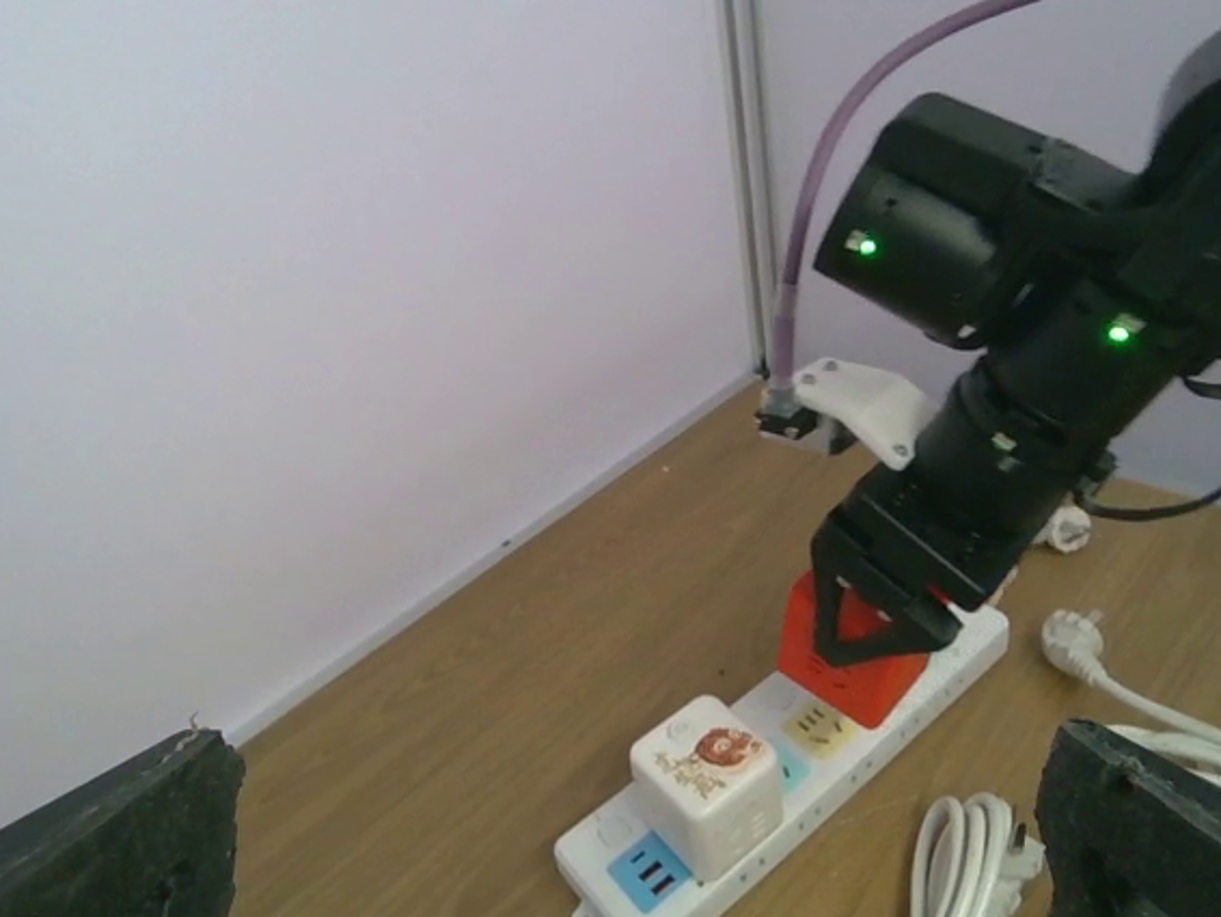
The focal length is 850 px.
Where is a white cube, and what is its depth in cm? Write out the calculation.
Location: (710, 790)
Endpoints: (658, 727), (759, 839)
Span in pixels = sqrt((759 - 658)**2 + (839 - 727)**2) = 151 px
Actual span ~ 7.3 cm
Distance from the camera = focal length * actual span / span in pixels = 850 * 7.3 / 151 = 41.1 cm
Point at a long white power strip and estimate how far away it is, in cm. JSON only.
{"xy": [643, 907], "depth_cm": 41.0}
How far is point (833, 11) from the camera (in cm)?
70.1
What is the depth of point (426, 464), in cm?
67.1
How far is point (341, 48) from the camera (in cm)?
53.0
